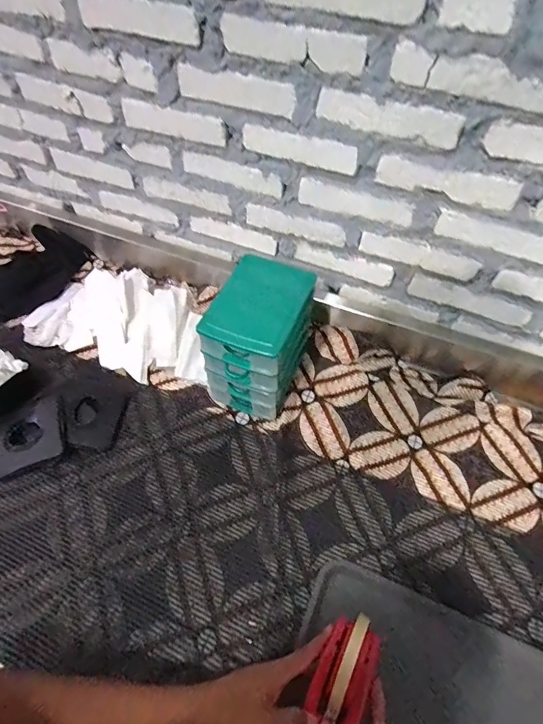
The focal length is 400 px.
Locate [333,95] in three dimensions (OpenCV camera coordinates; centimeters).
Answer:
(8.5, -36.3, 54.0)

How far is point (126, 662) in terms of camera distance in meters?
0.521

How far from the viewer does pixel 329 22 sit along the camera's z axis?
0.481m

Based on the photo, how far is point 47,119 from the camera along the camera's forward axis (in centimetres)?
75.1

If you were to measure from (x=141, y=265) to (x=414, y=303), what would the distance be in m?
0.644

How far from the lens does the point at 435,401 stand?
770mm

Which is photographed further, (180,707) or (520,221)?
(520,221)

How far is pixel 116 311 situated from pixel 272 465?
46.1 cm

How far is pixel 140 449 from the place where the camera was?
69.5cm

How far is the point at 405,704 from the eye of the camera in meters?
0.494

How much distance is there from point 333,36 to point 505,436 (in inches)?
26.99

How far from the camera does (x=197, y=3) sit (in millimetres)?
510

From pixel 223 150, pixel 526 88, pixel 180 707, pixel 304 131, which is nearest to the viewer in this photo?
pixel 180 707

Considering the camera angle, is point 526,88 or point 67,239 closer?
point 526,88

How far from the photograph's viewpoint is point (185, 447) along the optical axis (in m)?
0.697

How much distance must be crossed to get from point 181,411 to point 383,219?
0.488 m

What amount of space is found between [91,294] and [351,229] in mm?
581

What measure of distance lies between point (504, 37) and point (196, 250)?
0.628 m

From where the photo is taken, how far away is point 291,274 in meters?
0.666

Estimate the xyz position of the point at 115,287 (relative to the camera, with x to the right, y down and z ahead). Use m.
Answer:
(-0.344, -0.164, 0.876)

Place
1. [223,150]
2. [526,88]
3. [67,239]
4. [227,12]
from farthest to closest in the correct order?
[67,239]
[223,150]
[227,12]
[526,88]

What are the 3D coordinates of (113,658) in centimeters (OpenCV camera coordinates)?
(-20.8, 39.1, 52.2)
